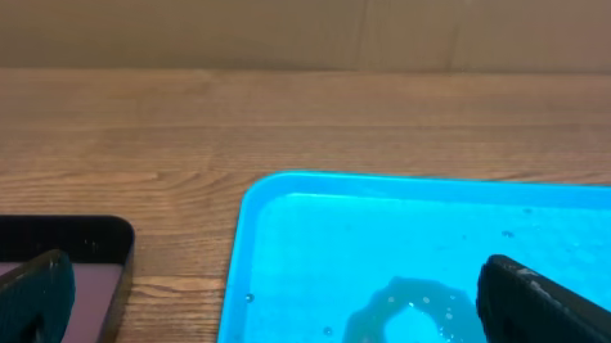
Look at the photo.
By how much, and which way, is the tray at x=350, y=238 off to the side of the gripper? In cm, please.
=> right: 5.8 cm
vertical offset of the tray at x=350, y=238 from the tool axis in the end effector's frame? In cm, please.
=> down: 15.1 cm
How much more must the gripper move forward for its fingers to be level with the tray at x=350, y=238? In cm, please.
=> 18.5 cm
